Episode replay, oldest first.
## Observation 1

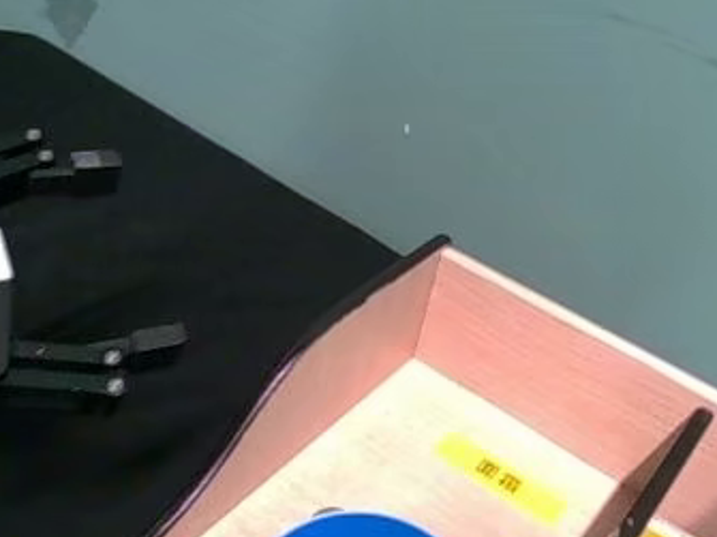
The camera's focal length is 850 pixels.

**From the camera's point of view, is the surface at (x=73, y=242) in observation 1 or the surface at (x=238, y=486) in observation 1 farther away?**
The surface at (x=73, y=242) in observation 1.

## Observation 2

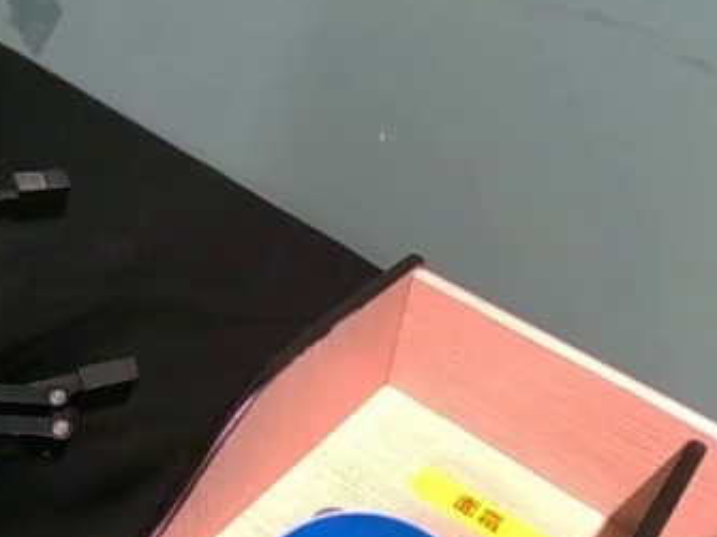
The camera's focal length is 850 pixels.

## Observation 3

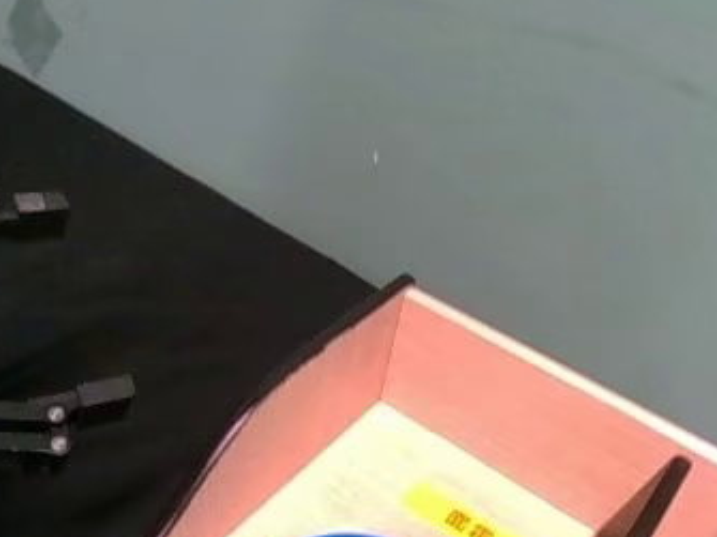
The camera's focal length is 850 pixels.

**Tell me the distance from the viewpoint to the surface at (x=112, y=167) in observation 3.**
604 millimeters.

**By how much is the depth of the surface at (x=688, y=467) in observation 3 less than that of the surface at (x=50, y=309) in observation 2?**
201 millimeters.

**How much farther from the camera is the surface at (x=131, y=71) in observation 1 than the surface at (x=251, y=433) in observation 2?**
429 millimeters.

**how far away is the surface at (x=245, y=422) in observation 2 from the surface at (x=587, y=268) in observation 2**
259 millimeters.

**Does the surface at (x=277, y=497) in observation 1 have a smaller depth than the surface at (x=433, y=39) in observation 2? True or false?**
True.

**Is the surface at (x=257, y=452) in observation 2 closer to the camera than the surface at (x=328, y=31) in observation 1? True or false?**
True.

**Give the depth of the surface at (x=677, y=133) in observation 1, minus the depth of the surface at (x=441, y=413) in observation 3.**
107 millimeters.

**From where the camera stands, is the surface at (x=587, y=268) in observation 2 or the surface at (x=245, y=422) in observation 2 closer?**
The surface at (x=245, y=422) in observation 2.

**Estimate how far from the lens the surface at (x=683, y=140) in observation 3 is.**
388 millimeters.

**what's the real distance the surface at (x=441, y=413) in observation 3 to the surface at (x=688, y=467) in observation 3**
89 millimeters.

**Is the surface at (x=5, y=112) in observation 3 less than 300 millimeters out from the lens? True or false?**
False.

